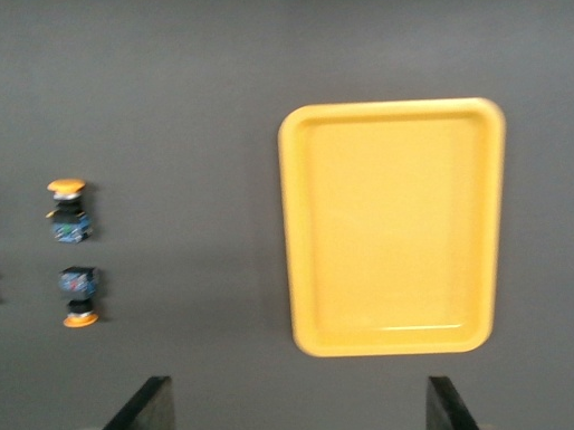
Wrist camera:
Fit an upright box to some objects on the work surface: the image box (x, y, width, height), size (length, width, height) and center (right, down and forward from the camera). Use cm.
- small toy figure: [47, 179, 45, 64]; [8.2, 4.2, 3.0]; [-28.6, -0.5, 59.3] cm
- yellow plastic tray: [279, 98, 226, 258]; [33.2, 27.0, 2.8]; [13.6, 2.7, 55.7] cm
- small toy figure: [59, 267, 39, 61]; [8.1, 4.1, 2.9]; [-28.8, 11.3, 62.1] cm

